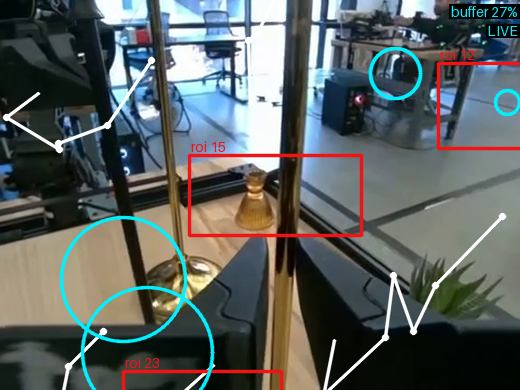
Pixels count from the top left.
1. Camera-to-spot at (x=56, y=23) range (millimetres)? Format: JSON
{"value_mm": 315}
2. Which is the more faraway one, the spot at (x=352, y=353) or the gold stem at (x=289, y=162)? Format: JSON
{"value": "gold stem at (x=289, y=162)"}
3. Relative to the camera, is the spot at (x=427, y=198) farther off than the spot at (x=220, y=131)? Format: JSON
{"value": false}
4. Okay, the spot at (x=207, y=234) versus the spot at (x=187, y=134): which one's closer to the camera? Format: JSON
{"value": "spot at (x=207, y=234)"}
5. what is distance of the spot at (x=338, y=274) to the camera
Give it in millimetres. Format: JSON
{"value_mm": 78}
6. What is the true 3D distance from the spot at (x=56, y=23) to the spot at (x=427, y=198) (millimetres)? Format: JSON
{"value_mm": 2503}
